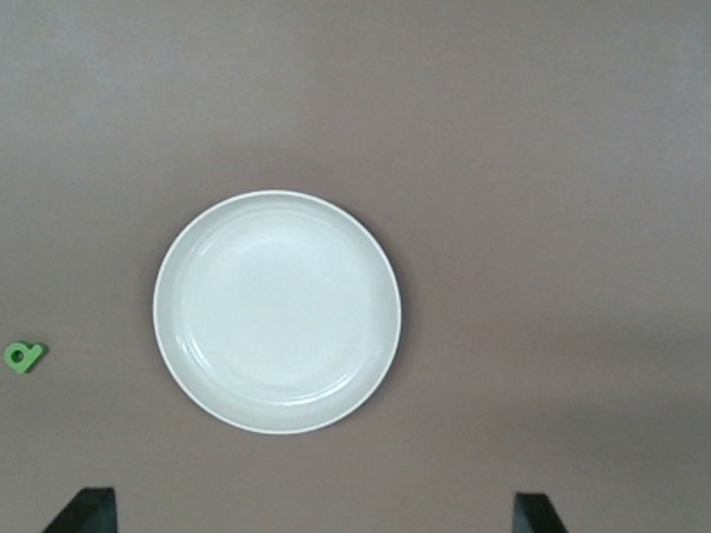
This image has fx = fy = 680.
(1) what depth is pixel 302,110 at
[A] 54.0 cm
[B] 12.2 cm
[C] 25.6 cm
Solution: A
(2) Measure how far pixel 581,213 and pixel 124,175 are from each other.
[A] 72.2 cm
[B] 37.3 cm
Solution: B
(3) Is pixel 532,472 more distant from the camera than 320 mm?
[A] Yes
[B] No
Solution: A
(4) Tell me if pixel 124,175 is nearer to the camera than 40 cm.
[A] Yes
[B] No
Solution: B
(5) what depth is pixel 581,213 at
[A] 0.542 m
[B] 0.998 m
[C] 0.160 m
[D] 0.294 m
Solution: A
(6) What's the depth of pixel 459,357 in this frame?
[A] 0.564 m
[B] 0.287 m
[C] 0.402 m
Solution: A
